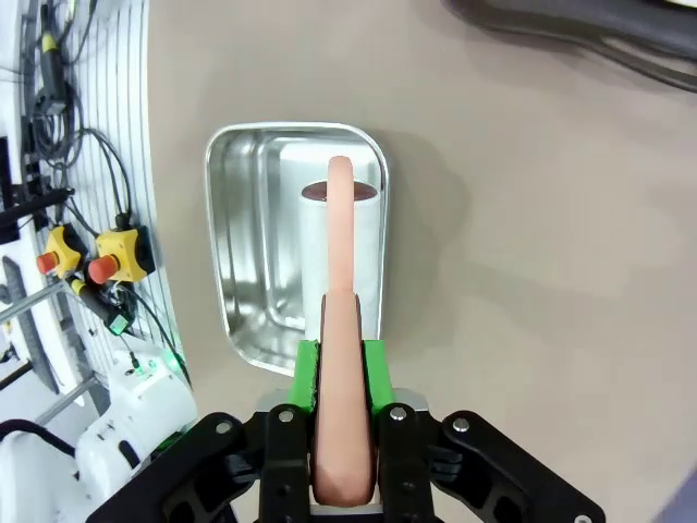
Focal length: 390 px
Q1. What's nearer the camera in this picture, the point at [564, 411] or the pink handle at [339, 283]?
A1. pink handle at [339, 283]

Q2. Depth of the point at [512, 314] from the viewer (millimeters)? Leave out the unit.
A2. 278

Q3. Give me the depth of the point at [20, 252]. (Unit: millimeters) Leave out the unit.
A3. 734

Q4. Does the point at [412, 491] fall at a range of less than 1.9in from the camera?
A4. no

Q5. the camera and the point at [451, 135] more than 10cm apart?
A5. yes

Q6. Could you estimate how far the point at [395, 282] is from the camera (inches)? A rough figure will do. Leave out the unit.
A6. 12

